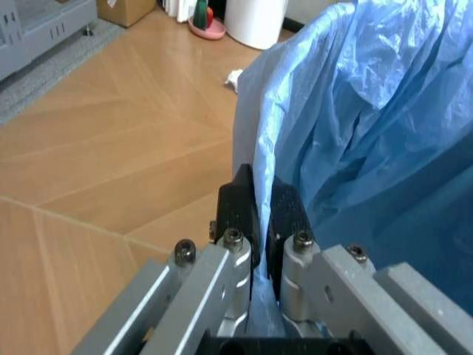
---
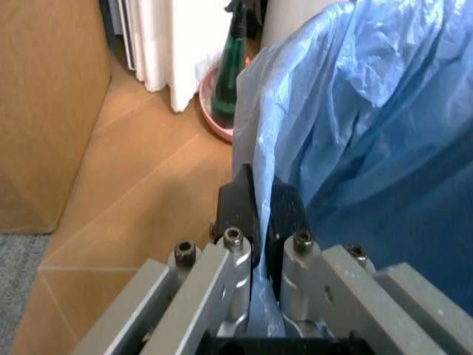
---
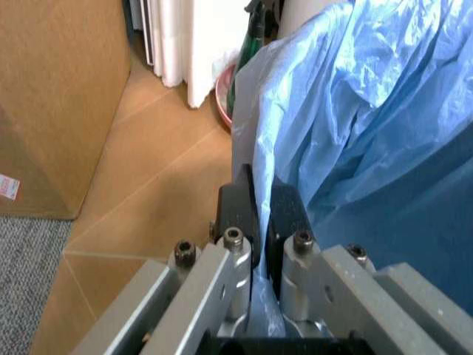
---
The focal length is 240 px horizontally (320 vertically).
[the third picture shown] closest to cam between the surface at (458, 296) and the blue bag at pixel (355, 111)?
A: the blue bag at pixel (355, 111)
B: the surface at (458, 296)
A
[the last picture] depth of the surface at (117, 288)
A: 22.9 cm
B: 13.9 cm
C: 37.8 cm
C
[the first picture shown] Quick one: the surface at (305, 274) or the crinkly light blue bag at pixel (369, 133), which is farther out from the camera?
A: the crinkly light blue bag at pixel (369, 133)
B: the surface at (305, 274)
A
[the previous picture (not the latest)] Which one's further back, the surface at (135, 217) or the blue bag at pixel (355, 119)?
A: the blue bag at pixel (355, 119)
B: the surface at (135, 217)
B
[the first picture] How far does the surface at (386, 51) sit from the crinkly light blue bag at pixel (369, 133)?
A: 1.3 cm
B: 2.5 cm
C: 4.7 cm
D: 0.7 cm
C
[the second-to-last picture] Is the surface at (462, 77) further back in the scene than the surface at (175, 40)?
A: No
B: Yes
A
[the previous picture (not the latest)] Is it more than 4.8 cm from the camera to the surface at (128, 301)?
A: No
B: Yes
B
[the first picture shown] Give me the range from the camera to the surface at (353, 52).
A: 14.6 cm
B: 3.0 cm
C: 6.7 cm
A
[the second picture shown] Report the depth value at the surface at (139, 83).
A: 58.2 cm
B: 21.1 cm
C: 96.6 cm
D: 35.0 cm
A
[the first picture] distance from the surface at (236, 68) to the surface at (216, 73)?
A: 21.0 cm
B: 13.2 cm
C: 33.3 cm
B
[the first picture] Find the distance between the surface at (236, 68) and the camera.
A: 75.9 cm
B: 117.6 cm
B
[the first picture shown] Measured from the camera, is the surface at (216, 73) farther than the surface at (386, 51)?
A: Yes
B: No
A
